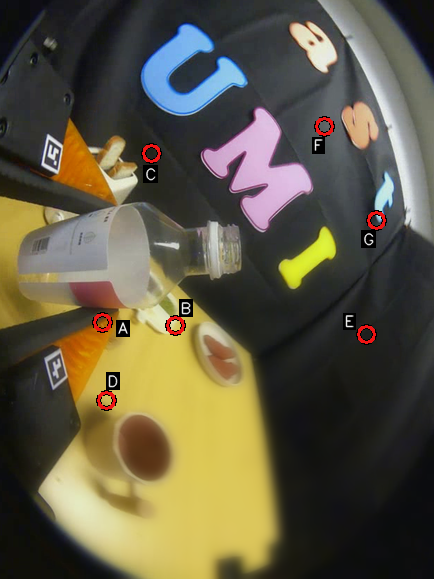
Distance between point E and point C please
~49.6 inches.

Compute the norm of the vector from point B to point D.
~11.9 inches.

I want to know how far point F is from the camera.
~23.3 inches.

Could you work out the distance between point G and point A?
~51.2 inches.

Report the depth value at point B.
~21.1 inches.

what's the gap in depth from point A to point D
~5.1 inches.

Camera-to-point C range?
~22.0 inches.

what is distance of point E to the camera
~34.2 inches.

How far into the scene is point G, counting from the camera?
~33.6 inches.

